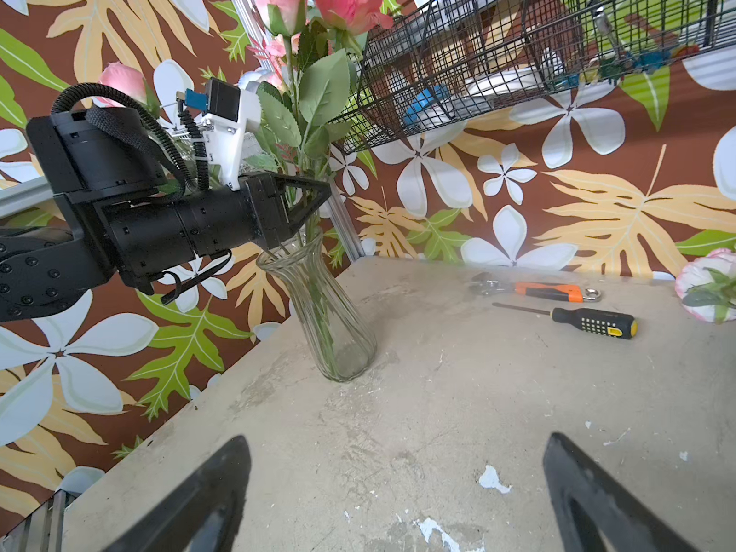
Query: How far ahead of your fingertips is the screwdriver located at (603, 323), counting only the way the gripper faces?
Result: Looking down the gripper's axis, the fingertips are behind the screwdriver located at (603, 323) by 0.250 m.
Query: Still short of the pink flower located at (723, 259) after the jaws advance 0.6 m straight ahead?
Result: no
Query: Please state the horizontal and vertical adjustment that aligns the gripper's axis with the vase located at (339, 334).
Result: The alignment correction needed for the vase located at (339, 334) in the gripper frame is 0.085 m to the left and 0.192 m down.
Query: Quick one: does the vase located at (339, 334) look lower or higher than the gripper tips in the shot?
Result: In the shot, the vase located at (339, 334) appears higher than the gripper tips.
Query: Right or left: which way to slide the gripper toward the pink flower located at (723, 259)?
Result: Relative to the end effector, the pink flower located at (723, 259) falls on the right.
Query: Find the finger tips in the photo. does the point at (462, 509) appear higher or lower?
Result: The point at (462, 509) is lower in the photo.
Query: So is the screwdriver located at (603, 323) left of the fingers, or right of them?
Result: In the photo, the screwdriver located at (603, 323) is found to the right of the gripper.
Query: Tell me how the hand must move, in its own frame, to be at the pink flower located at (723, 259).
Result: Measured from the fingertips in the gripper frame, the pink flower located at (723, 259) lies 0.352 m to the right, 0.047 m down and 0.246 m forward.
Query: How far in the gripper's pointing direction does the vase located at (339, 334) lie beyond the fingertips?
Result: The gripper's remaining advance to be level with the vase located at (339, 334) is 0.314 m.
